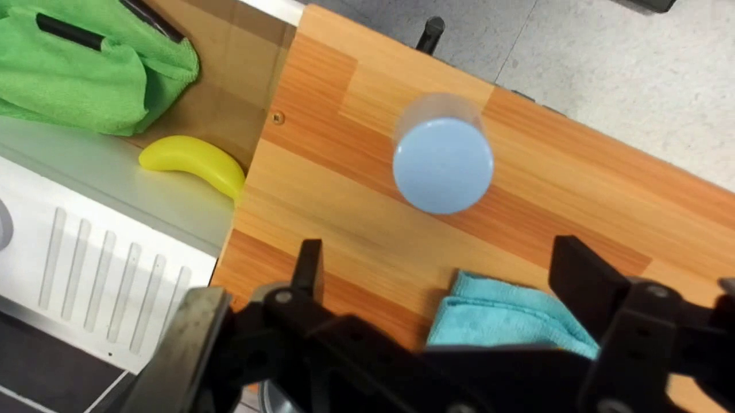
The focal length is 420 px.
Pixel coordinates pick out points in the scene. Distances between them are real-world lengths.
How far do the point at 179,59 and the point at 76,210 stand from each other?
0.429 feet

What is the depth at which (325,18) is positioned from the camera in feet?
0.727

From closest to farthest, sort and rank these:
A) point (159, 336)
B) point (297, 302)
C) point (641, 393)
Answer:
point (641, 393) < point (297, 302) < point (159, 336)

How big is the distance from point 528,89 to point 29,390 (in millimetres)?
782

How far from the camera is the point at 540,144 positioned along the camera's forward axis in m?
0.223

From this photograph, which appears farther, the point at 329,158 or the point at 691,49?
the point at 691,49

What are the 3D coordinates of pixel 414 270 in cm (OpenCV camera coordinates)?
(2.9, 3.8, 25.1)

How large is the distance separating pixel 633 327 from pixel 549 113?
157mm

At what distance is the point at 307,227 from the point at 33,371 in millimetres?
225

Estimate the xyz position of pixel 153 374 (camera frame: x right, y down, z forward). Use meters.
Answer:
(-0.041, 0.032, 0.081)

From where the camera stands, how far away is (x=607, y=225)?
8.98 inches

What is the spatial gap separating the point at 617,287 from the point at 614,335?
0.122 ft

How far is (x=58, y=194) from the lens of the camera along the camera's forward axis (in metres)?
0.272

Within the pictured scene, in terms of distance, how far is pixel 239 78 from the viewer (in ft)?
1.063

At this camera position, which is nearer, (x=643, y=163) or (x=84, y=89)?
(x=643, y=163)

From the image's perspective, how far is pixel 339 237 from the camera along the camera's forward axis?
0.826ft

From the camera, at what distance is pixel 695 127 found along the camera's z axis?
0.739 m

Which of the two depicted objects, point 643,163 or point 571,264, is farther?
point 643,163

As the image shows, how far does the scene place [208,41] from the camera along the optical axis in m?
0.316

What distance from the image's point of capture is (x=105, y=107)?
11.62 inches

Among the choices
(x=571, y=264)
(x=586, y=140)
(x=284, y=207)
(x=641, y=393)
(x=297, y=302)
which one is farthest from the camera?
(x=284, y=207)

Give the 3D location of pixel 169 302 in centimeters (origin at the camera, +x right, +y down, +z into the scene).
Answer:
(-13.2, 6.4, 28.1)

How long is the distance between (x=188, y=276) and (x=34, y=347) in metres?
0.141
